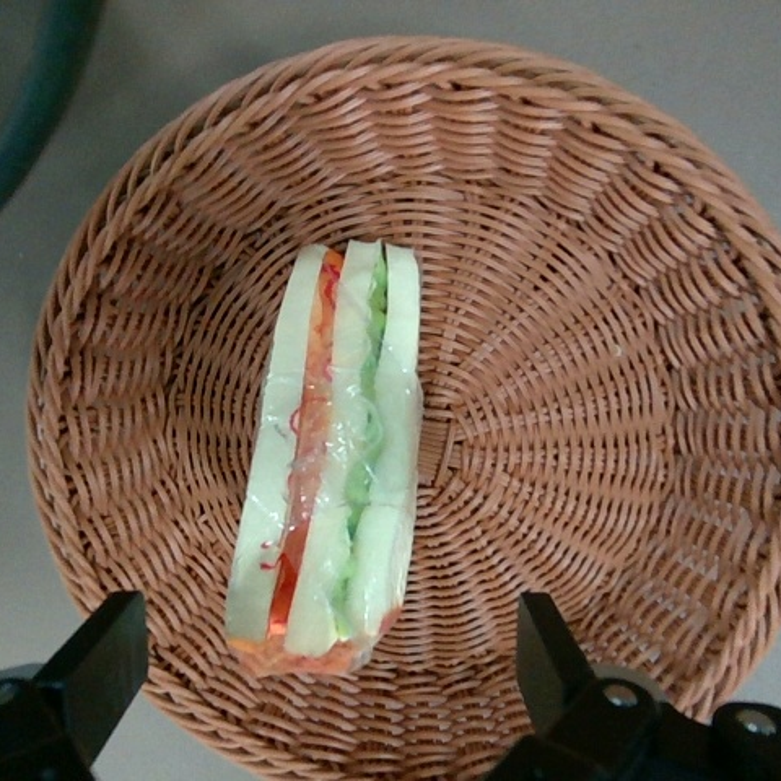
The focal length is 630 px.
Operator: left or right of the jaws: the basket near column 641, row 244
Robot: Right, judging by the image.
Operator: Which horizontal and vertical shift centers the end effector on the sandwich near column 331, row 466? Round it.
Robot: That's 0 inches left and 1 inch up.
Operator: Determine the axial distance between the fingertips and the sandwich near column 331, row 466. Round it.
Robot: Around 1 inch to go.
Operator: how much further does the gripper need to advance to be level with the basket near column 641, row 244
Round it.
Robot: The basket near column 641, row 244 is 3 inches ahead.
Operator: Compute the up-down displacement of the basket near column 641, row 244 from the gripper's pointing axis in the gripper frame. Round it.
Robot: I'd say 4 inches up.
